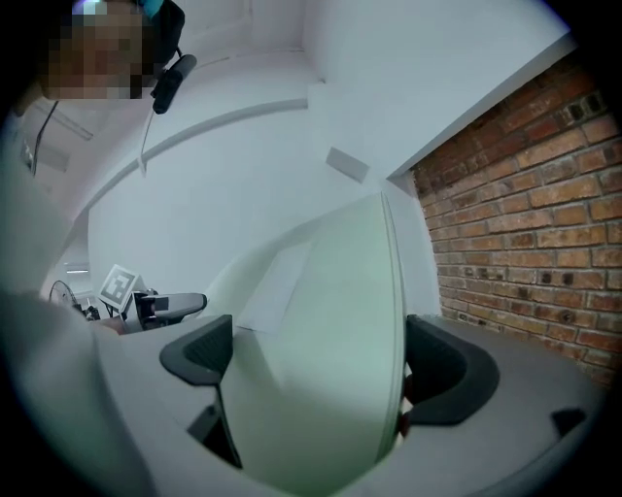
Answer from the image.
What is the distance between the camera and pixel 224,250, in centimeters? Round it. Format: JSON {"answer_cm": 71}
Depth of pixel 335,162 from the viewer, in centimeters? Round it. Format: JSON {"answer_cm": 75}
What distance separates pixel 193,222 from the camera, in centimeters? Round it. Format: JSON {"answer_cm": 69}
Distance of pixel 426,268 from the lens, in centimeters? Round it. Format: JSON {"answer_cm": 65}
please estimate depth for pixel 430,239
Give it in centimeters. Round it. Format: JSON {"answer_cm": 65}
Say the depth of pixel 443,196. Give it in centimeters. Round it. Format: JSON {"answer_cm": 51}
